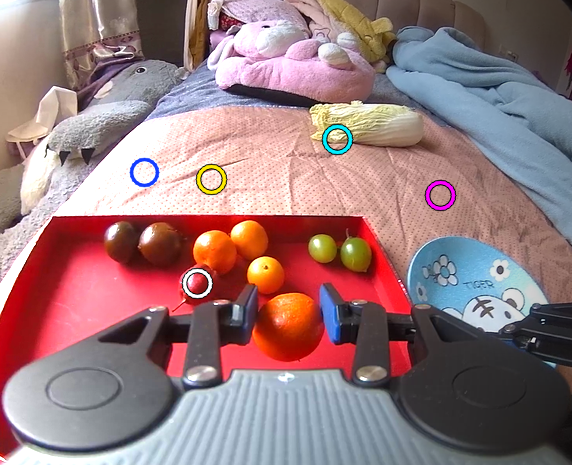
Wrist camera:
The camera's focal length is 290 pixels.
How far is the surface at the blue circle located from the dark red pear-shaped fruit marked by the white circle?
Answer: Approximately 21.4 centimetres.
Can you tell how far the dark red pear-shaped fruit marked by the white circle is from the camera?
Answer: Approximately 21.0 centimetres.
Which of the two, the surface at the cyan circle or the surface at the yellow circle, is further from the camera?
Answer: The surface at the cyan circle.
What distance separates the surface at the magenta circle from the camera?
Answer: Approximately 38.7 centimetres.
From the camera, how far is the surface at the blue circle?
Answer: Approximately 34.6 centimetres.
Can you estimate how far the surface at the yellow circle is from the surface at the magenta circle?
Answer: Approximately 32.6 centimetres.
